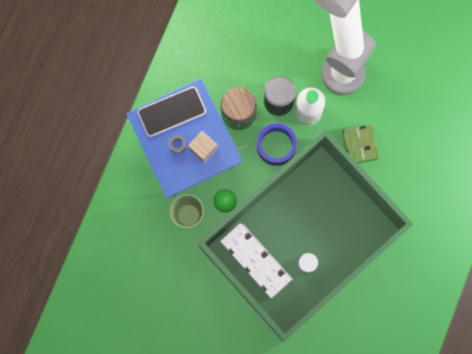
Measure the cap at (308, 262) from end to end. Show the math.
Physical size ≈ 4.4 cm
Endpoints: (308, 254), (308, 272)
Size in the image = 272 - 254 = 18 px
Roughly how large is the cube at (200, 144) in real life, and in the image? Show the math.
Physical size ≈ 5.4 cm
Endpoints: (194, 138), (211, 155)
Size in the image = sqrt((211 - 194)^2 + (155 - 138)^2) = 24 px
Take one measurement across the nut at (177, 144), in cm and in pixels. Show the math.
Physical size ≈ 4.5 cm
Endpoints: (176, 134), (178, 153)
Size in the image = sqrt((178 - 176)^2 + (153 - 134)^2) = 19 px
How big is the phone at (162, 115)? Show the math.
Physical size ≈ 14.8 cm
Endpoints: (142, 124), (201, 99)
Size in the image = sqrt((201 - 142)^2 + (124 - 99)^2) = 64 px
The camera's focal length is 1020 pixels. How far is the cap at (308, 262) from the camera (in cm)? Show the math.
Depth = focal length * physical size / size in the image = 1020 * 4.4 / 18 = 249.3 cm
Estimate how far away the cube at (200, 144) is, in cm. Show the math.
Depth = focal length * physical size / size in the image = 1020 * 5.4 / 24 = 229.5 cm
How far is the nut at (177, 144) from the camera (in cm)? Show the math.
Depth = focal length * physical size / size in the image = 1020 * 4.5 / 19 = 241.6 cm
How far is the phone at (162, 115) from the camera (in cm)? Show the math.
Depth = focal length * physical size / size in the image = 1020 * 14.8 / 64 = 235.9 cm
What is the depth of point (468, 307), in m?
3.018
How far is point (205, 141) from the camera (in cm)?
232.0
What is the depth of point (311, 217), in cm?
245.3
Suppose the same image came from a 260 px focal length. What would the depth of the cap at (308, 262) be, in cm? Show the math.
Depth = focal length * physical size / size in the image = 260 * 4.4 / 18 = 63.6 cm
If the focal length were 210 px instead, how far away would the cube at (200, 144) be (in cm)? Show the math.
Depth = focal length * physical size / size in the image = 210 * 5.4 / 24 = 47.2 cm
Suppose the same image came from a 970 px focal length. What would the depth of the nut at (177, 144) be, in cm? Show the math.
Depth = focal length * physical size / size in the image = 970 * 4.5 / 19 = 229.7 cm
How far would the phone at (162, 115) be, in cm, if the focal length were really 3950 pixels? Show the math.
Depth = focal length * physical size / size in the image = 3950 * 14.8 / 64 = 913.4 cm
